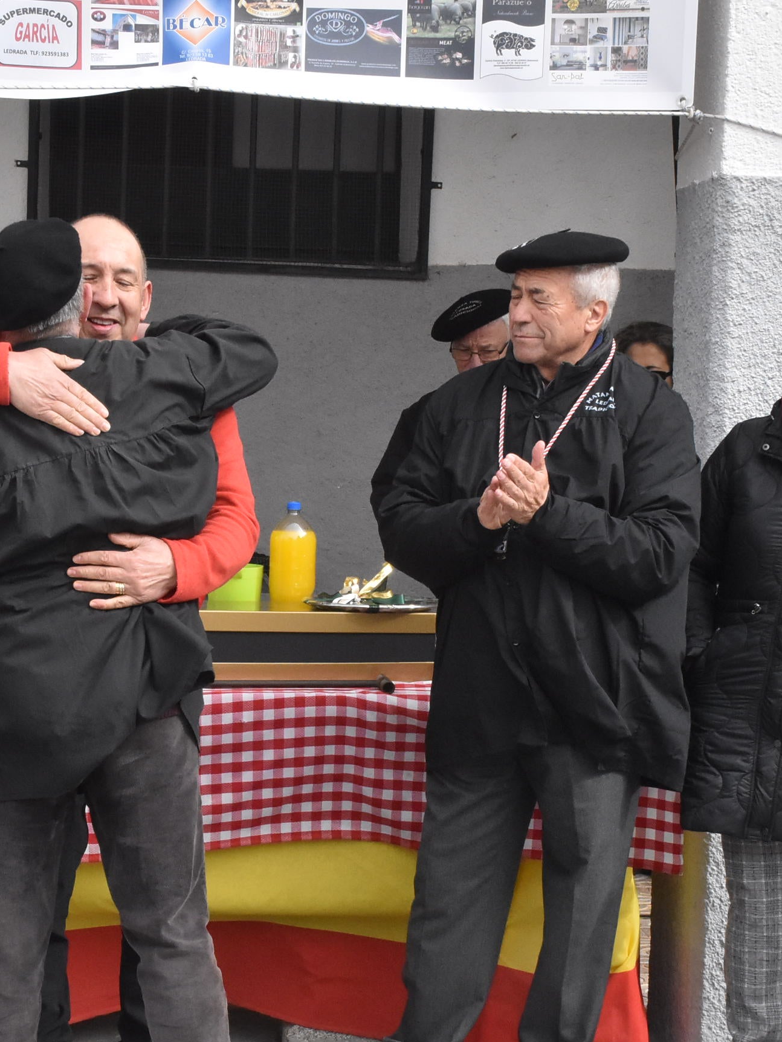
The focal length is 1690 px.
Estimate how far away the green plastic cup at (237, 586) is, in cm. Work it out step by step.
Endpoints: (206, 598), (260, 598)
Physical span ≈ 14.4 cm
Span in pixels = 260 - 206 = 54 px
Distance from the camera = focal length · physical span / span in pixels = 1690 · 14.4 / 54 = 450.7 cm
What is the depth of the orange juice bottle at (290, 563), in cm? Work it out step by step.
Endpoints: (294, 501), (291, 610)
Physical span ≈ 29.8 cm
Span in pixels = √((294 - 291)² + (610 - 501)²) = 109 px
Distance from the camera = focal length · physical span / span in pixels = 1690 · 29.8 / 109 = 462.0 cm
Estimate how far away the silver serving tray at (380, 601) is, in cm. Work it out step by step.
Endpoints: (307, 602), (438, 600)
Physical span ≈ 33.5 cm
Span in pixels = √((438 - 307)² + (602 - 600)²) = 131 px
Distance from the camera = focal length · physical span / span in pixels = 1690 · 33.5 / 131 = 432.2 cm
